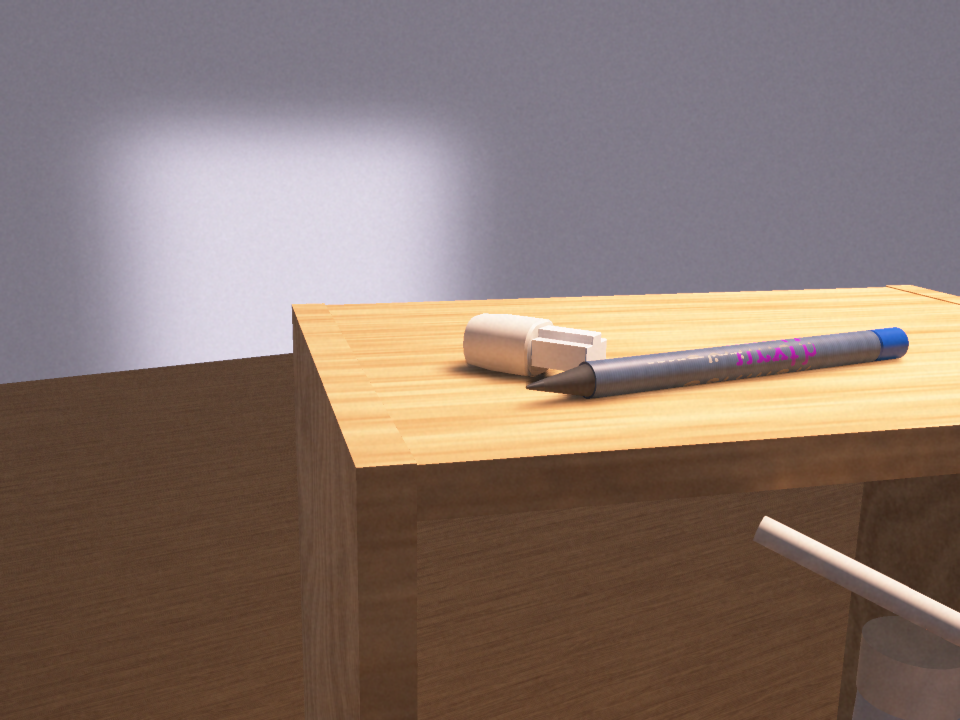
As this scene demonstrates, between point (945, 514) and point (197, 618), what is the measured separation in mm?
2183

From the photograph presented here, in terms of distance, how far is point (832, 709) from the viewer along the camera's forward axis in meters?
1.98

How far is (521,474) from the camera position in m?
0.18

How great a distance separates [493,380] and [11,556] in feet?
8.99

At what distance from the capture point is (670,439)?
0.20 m

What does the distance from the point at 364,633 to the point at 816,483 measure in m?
0.10

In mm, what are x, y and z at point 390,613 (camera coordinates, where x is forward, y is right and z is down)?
(184, -17, 48)

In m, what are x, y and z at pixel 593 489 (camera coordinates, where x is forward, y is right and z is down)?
(0.190, 0.022, 0.025)

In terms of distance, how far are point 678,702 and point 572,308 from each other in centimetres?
184.5

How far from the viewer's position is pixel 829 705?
6.526 ft

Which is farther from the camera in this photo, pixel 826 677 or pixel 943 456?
pixel 826 677

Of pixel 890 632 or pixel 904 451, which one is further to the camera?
pixel 890 632

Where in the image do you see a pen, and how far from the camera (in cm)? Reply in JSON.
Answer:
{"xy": [724, 363], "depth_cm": 23.6}

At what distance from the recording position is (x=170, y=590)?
2435mm

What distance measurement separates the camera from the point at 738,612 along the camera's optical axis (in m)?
2.37

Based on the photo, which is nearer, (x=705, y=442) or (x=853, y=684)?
(x=705, y=442)

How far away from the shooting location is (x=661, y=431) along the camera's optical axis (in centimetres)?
20.1

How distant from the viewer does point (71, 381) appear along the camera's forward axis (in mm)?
4364
